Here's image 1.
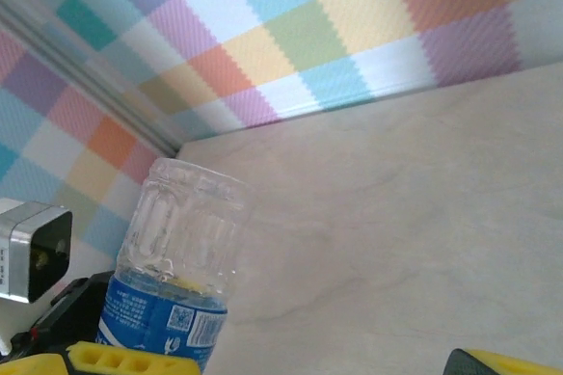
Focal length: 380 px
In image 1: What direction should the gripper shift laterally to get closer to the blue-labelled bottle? left
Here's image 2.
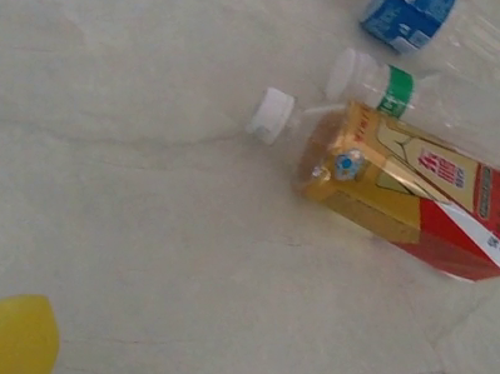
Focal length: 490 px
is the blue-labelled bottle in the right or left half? right
